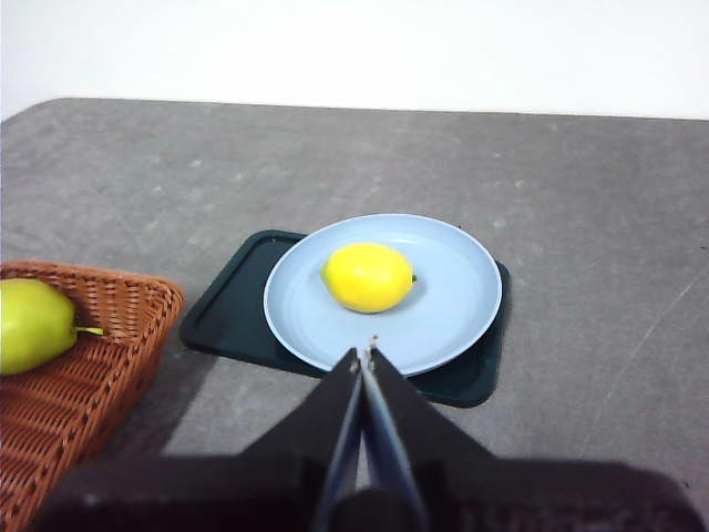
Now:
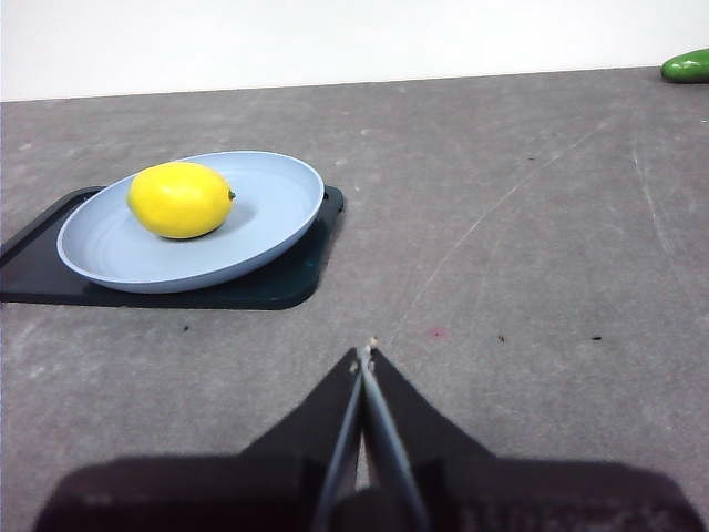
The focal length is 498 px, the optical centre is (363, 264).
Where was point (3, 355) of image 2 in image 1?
[227, 417]
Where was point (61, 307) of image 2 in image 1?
[266, 369]
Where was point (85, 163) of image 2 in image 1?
[255, 193]
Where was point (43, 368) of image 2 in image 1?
hidden
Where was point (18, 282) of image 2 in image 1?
[225, 336]
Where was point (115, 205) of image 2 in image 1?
[303, 263]
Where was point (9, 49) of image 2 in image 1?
[172, 53]
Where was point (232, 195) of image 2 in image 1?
[414, 278]
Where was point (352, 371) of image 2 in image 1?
on the gripper
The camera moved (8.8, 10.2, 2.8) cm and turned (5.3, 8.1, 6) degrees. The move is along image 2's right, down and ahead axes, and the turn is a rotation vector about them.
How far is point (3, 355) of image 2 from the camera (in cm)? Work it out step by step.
In image 1: (227, 417)
Lens distortion: small
With the camera's turn undone = (227, 417) rotated by (-5.3, -8.1, -6) degrees = (162, 497)
Disparity in x = 162 - 3 = 159 px
Pixels from centre = 162 - 363 = -201 px
Depth = (focal length × move right - pixels from centre × move ahead) / disparity = (498 × 8.8 - (-201) × 2.8) / 159 = (4382.4 - (-562.8)) / 159 = 4945.2 / 159 = 31.1 cm
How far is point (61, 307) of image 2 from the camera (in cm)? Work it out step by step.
In image 1: (266, 369)
Lens distortion: small
With the camera's turn undone = (266, 369) rotated by (-5.3, -8.1, -6) degrees = (202, 437)
Disparity in x = 202 - 61 = 141 px
Pixels from centre = 202 - 363 = -161 px
Depth = (focal length × move right - pixels from centre × move ahead) / disparity = (498 × 8.8 - (-161) × 2.8) / 141 = (4382.4 - (-450.8)) / 141 = 4833.2 / 141 = 34.3 cm
